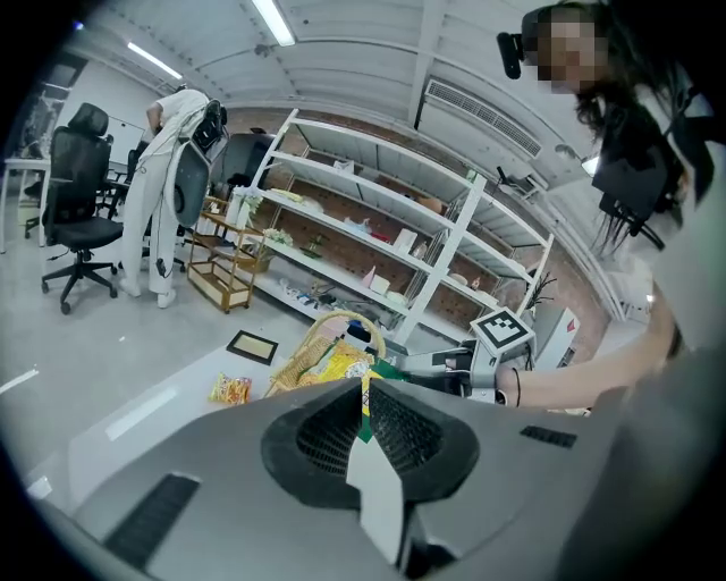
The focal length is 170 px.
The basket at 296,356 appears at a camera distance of 30.1 cm.
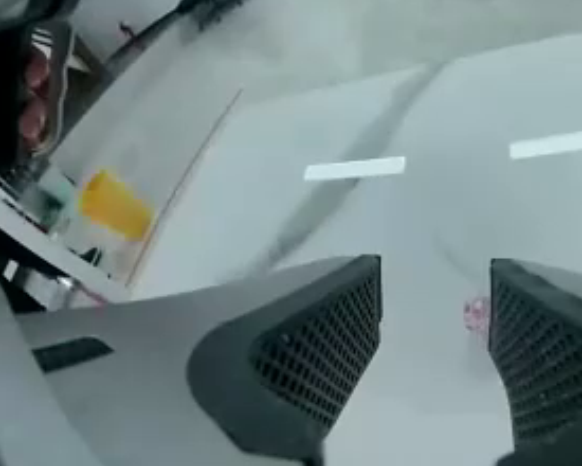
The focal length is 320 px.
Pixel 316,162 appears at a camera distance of 37.6 cm.
